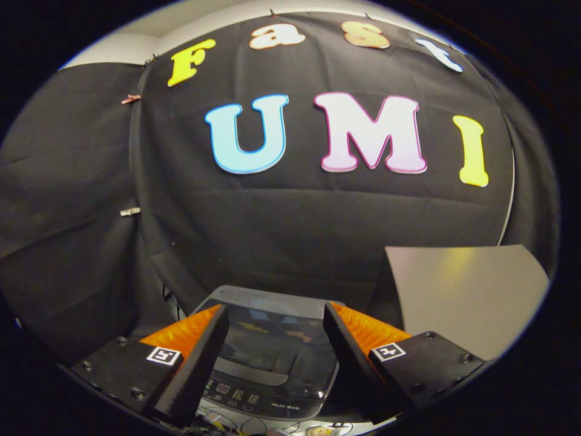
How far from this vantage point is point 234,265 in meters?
0.817

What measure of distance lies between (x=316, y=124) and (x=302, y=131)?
5.3 centimetres

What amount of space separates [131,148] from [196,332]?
1.126 m

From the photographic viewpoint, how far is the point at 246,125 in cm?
62.4

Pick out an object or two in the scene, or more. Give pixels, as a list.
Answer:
- pale flat panel (464,290)
- control panel (253,397)

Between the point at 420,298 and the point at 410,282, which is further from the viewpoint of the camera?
the point at 410,282

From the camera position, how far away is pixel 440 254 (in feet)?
0.798

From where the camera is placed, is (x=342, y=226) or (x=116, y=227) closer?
(x=342, y=226)

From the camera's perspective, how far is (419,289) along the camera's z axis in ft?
0.597

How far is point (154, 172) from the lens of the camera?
78.5 centimetres

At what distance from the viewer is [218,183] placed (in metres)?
0.718

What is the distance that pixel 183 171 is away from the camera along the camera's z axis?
29.22 inches

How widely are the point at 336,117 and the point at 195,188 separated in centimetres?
62.6

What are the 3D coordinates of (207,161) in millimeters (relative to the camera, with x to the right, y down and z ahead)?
(-319, -258, 700)

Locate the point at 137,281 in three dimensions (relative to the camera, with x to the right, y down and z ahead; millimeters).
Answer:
(-871, 407, 824)

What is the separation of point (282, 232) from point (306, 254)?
12.6cm

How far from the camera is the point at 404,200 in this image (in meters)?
0.570

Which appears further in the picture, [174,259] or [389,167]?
[174,259]
